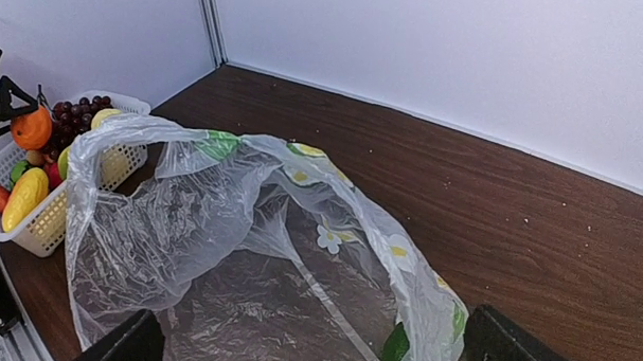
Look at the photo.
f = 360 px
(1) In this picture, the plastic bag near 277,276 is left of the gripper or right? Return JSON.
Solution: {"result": "left"}
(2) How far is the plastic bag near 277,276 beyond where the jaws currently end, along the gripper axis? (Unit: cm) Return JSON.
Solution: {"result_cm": 26.4}
